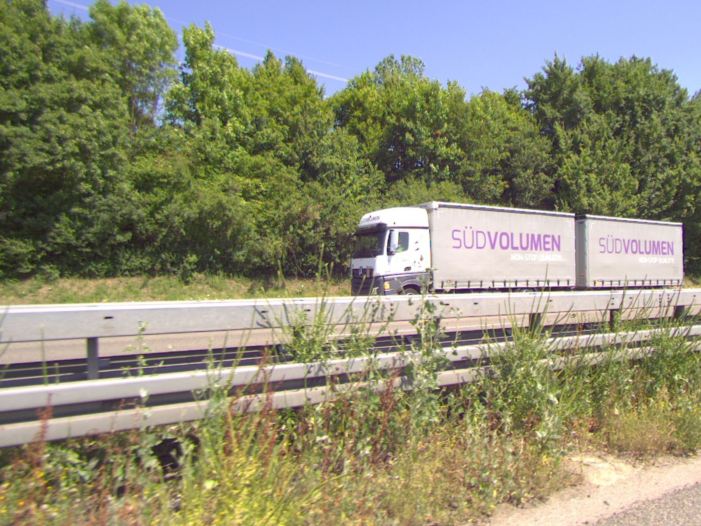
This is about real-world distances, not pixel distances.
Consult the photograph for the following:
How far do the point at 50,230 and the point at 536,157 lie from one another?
30.6m

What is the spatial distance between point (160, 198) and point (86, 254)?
161 inches

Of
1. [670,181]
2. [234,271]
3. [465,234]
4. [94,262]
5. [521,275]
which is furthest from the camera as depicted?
[670,181]

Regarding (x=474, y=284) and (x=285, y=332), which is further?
(x=474, y=284)

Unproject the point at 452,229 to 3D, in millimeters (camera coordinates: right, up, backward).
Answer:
(3959, 1247, -18681)

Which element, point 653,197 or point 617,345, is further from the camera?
point 653,197

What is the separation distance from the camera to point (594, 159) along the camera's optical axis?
37.9 meters

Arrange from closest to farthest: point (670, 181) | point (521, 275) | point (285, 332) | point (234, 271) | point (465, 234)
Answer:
point (285, 332) → point (465, 234) → point (521, 275) → point (234, 271) → point (670, 181)

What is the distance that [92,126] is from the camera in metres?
22.6

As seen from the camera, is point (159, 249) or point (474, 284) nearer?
point (474, 284)

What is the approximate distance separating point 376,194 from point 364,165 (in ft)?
7.05

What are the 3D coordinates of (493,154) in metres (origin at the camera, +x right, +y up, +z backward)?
(9.95, 7.28, -33.46)

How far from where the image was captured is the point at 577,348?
466cm

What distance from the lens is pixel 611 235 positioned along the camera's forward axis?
2273 cm

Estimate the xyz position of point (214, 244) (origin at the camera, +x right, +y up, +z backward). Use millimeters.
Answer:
(-6852, 890, -26044)

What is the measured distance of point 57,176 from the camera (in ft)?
74.8

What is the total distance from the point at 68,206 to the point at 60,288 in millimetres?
3353

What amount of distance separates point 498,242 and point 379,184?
14480mm

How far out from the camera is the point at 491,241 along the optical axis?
19.4 m

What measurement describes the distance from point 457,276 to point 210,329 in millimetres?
15971

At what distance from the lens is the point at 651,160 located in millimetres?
37551

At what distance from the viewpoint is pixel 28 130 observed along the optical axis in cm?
2150

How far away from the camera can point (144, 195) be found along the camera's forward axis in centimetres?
2403
